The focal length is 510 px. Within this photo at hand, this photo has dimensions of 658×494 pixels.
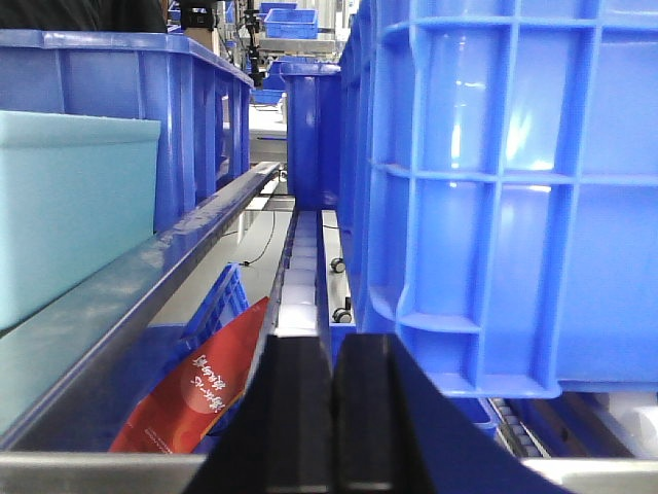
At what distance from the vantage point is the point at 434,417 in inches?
3.12

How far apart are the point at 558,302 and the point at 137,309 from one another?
205mm

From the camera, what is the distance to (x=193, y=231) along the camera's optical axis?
1.461 ft

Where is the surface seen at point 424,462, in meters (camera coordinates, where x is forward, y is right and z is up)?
(0.067, 0.013, -0.030)

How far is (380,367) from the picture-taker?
9.5 cm

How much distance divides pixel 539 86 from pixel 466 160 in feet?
0.114

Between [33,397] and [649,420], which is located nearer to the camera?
[33,397]

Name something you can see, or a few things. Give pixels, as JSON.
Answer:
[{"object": "red packet", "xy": [200, 386]}]

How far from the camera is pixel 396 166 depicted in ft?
0.653

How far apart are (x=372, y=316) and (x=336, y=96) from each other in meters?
0.377

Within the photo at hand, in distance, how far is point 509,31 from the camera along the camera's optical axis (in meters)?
0.171

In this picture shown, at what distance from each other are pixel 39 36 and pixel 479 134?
365 millimetres

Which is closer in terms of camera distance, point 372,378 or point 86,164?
point 372,378

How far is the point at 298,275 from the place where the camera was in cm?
43.8

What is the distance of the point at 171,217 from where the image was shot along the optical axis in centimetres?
43.2

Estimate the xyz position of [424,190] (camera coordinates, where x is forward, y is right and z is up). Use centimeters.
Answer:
(19.2, 3.6, 1.5)

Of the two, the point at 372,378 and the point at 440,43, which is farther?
the point at 440,43

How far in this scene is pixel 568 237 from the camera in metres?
0.191
